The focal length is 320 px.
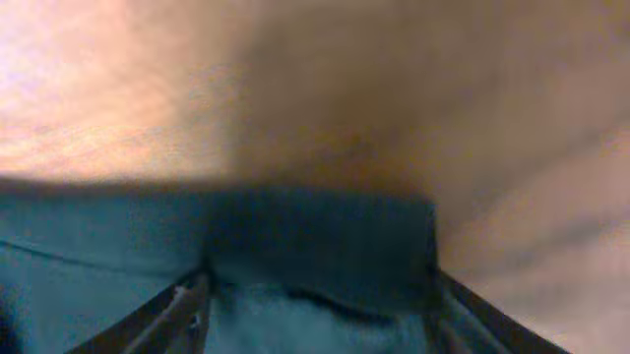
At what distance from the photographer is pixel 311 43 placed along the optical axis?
0.296ft

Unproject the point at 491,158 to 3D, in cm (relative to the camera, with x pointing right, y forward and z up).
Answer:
(5.0, 8.9, 0.5)

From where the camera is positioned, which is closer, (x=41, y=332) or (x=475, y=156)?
(x=475, y=156)

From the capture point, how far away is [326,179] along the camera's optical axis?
0.096 m

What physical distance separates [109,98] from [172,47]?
0.027 m

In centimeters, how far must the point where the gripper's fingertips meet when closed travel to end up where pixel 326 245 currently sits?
1.5

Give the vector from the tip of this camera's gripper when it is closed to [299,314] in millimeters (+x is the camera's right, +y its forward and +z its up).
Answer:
(-4, 5, -9)

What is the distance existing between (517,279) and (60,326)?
15.6 cm

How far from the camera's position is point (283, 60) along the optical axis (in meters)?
0.092

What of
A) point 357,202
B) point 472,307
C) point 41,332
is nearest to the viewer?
point 472,307

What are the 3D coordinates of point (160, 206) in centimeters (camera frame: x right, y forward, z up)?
(-4.8, 10.1, -1.0)

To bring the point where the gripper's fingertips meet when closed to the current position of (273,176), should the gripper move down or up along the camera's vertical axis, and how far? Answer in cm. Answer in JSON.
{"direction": "up", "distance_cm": 3.5}

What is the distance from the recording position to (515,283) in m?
0.094

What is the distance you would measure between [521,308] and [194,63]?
12.3 cm

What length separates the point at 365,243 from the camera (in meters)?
0.094

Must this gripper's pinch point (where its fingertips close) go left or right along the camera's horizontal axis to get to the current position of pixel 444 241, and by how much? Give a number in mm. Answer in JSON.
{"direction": "right", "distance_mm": 39}

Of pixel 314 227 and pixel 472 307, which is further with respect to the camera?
pixel 314 227

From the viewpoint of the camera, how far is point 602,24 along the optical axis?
8.0 cm

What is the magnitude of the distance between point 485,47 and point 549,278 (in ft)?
0.225

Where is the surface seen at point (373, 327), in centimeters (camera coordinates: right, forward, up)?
(1.9, 9.7, -4.7)

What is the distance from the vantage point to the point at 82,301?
11.2 centimetres

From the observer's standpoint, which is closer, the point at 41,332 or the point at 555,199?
the point at 555,199

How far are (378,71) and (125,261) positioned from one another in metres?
0.101

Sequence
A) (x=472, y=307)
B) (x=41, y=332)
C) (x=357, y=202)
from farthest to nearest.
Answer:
(x=41, y=332) → (x=357, y=202) → (x=472, y=307)

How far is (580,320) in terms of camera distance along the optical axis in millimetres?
93

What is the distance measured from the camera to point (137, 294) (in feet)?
0.354

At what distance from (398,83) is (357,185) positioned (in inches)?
1.22
